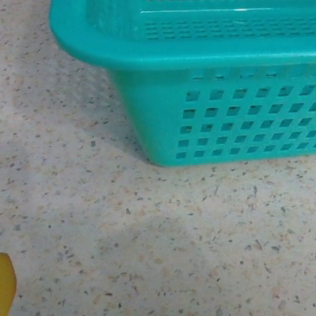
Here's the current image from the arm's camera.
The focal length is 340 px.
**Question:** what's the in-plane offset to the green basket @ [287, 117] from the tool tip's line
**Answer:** right 54 millimetres, up 11 millimetres

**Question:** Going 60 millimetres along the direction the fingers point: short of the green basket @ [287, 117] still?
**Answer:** yes

